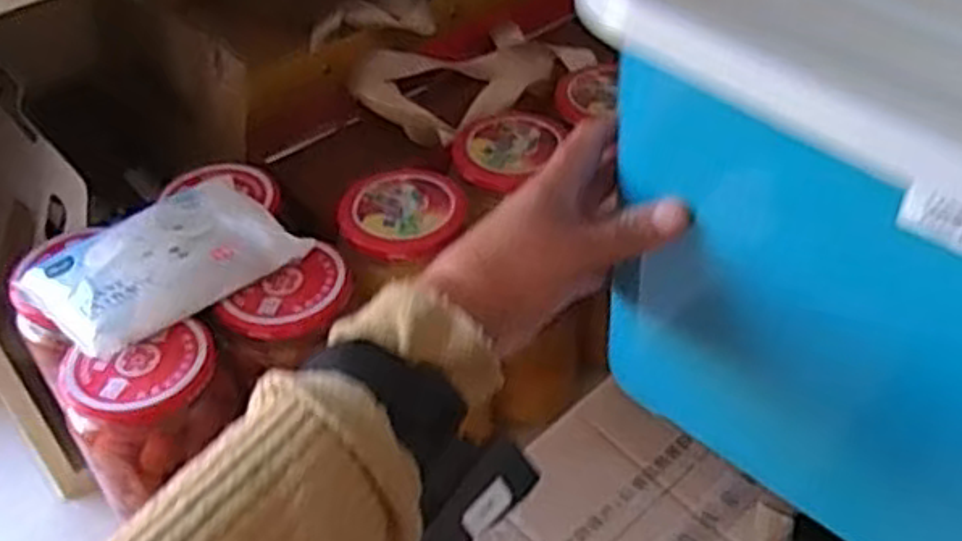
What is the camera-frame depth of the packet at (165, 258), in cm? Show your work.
Opposite edges: (38, 325), (266, 209)
Actual size across the line of sight ≈ 15.3 cm
Apparent size = √((266 - 38)² + (325 - 209)²) = 256 px
Focal length ≈ 980 px
Depth = focal length · actual size / apparent size = 980 · 15.3 / 256 = 58.6 cm
